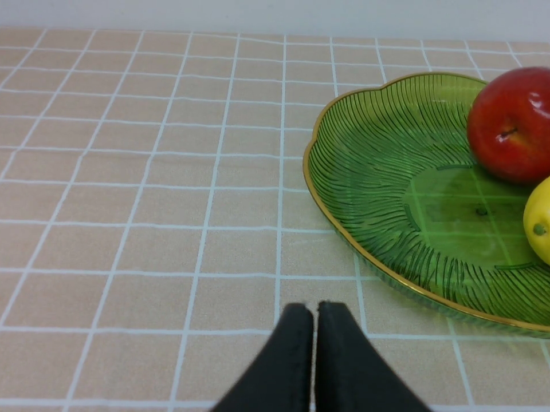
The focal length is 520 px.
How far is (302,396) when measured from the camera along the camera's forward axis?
7.7 centimetres

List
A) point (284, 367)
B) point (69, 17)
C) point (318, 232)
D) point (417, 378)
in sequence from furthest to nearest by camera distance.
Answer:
point (69, 17) > point (318, 232) > point (417, 378) > point (284, 367)

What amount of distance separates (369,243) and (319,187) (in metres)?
0.04

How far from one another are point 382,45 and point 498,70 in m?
0.12

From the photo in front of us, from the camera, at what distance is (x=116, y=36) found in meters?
0.52

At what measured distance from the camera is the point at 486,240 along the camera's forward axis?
311 millimetres

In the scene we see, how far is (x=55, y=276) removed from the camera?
0.961ft

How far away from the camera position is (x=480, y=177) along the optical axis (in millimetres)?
358

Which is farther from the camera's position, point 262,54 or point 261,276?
point 262,54

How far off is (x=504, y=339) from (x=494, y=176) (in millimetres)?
129

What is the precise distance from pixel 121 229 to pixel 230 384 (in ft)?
0.41

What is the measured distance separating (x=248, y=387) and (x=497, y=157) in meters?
0.29

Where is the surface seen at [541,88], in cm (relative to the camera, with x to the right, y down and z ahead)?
(16.1, -7.2, 30.7)

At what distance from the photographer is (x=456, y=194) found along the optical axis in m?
0.34

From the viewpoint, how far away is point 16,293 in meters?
0.28

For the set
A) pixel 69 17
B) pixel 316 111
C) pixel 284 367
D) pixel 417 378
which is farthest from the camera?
pixel 69 17

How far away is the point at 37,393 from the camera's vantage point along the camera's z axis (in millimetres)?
241

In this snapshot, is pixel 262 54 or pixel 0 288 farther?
pixel 262 54

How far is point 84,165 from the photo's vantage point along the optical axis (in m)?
0.37

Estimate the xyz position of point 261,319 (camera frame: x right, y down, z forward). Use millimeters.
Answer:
(-7, 60, 272)

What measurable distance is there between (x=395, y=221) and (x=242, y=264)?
0.10 meters

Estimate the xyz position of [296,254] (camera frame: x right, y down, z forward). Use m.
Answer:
(0.013, 0.029, 0.307)

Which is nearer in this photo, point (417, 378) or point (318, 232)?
point (417, 378)
